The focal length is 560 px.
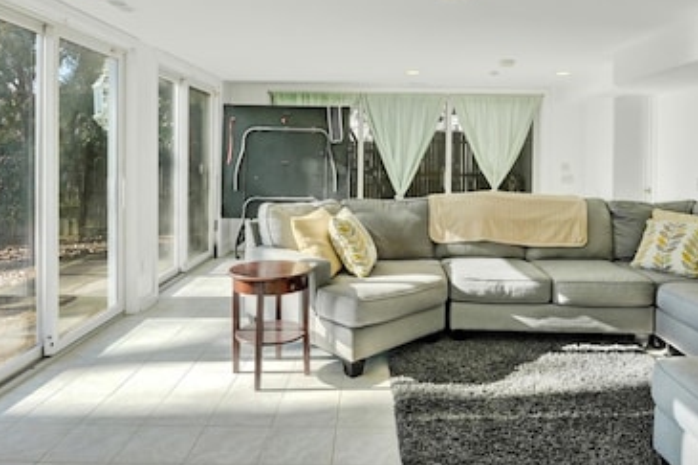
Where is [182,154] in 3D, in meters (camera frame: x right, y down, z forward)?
(-1.59, -0.78, 5.45)

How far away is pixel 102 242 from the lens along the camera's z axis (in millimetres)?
4051

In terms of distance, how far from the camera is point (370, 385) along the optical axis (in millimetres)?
3033

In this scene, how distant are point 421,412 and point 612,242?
7.45 ft

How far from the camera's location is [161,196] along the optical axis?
5.14 metres

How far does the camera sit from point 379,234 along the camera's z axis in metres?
4.11

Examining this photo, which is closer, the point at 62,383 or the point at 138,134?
the point at 62,383

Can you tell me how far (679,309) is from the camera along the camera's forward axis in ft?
10.3

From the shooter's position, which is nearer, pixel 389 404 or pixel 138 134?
pixel 389 404

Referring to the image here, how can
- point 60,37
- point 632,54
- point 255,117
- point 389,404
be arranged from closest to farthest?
point 389,404, point 60,37, point 632,54, point 255,117

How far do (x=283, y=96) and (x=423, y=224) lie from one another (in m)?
3.45

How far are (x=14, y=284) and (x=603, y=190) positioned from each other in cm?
512

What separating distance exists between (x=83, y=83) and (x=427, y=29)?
2.30 metres

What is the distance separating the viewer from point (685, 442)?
193cm

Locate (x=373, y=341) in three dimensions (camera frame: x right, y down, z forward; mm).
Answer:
(143, 582, 3169)

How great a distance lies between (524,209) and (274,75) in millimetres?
3287

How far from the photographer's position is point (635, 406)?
8.86 feet

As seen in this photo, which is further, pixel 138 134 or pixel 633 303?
pixel 138 134

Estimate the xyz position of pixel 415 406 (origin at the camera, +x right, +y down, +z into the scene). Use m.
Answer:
(0.32, 0.80, 2.74)

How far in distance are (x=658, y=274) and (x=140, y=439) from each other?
3.10m

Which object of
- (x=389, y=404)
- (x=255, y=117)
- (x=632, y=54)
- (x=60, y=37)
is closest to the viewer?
(x=389, y=404)

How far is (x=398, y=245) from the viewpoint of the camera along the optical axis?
163 inches

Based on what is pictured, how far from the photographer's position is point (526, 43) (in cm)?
406
